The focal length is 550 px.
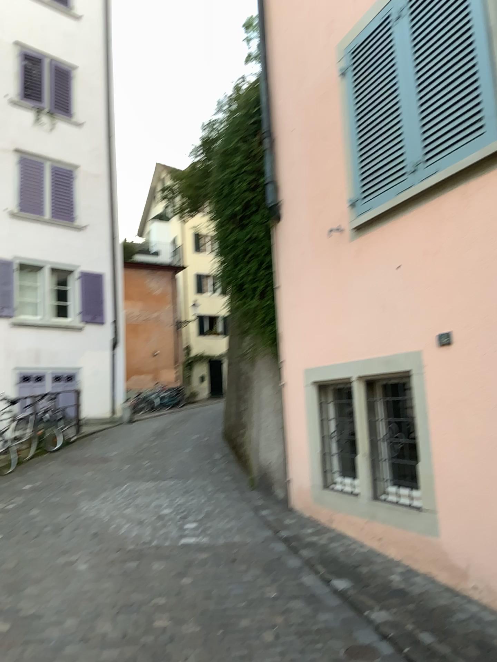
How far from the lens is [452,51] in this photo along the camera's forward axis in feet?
11.2

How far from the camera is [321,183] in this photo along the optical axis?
4.88m

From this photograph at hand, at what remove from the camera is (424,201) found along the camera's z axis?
3.68 metres

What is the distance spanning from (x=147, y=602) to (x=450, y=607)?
1.79m

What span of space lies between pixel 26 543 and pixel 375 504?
2.81m

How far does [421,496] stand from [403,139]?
7.97 feet

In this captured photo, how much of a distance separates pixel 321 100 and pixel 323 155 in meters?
0.49

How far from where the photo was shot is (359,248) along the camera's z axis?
436 cm

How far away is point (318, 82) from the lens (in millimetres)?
4926

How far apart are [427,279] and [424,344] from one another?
424mm

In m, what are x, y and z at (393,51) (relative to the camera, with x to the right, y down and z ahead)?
(1.02, -1.97, 3.93)

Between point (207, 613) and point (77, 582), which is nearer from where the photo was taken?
point (207, 613)

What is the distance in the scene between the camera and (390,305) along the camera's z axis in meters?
3.97

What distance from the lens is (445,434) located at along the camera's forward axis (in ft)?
11.3

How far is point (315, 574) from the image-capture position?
3781mm

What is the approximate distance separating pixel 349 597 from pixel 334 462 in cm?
156

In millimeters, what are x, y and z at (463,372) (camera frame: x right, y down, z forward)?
(1270, 257, 3283)

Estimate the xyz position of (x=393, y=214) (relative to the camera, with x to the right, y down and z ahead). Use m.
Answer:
(1.04, -0.83, 4.00)

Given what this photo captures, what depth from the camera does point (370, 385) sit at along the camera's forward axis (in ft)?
14.0
